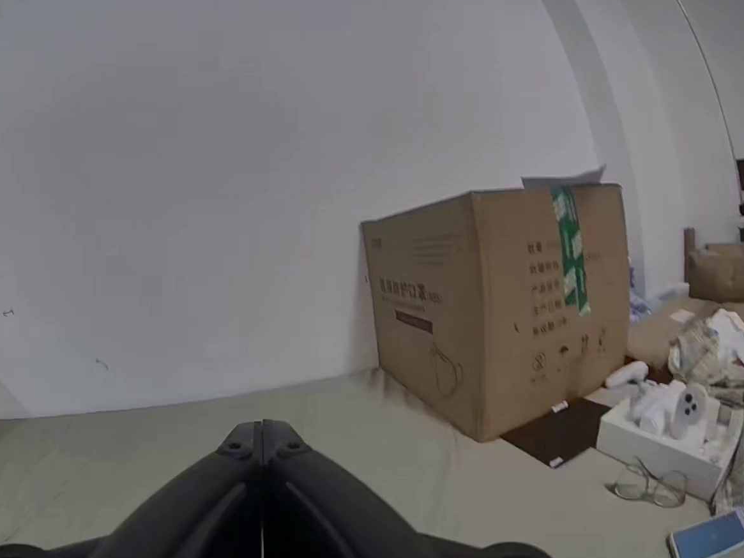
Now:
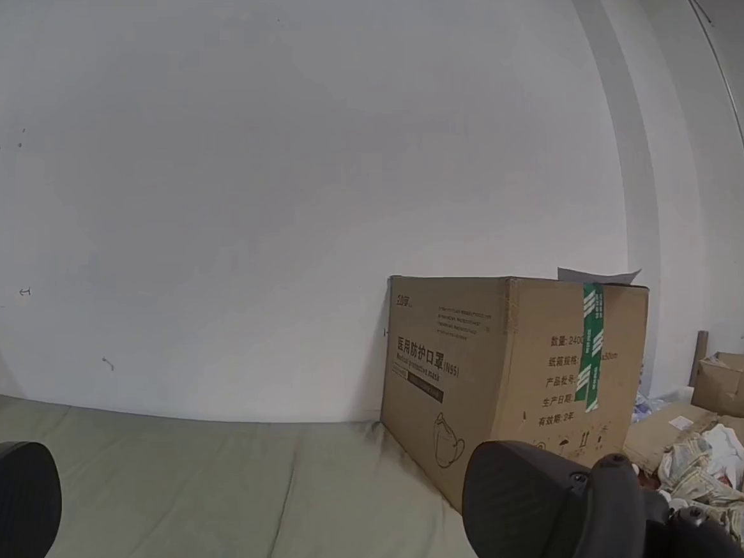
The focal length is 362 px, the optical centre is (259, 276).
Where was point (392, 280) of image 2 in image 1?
[363, 226]
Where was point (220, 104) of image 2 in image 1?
[161, 89]
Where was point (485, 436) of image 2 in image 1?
[480, 355]
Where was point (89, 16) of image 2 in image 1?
[19, 32]
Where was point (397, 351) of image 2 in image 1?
[381, 294]
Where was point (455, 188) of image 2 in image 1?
[409, 125]
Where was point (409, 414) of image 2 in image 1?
[404, 353]
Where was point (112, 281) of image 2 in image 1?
[89, 282]
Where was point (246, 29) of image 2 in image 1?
[174, 12]
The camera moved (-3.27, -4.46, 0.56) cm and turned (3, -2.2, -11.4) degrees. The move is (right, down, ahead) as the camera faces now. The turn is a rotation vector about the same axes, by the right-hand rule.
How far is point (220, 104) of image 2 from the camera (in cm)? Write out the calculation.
In image 1: (161, 89)
Lens distortion: too large to triangulate
Depth ≈ 114.7 cm
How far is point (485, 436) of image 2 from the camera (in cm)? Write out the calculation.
In image 1: (480, 355)
Lens distortion: too large to triangulate
Depth ≈ 56.4 cm
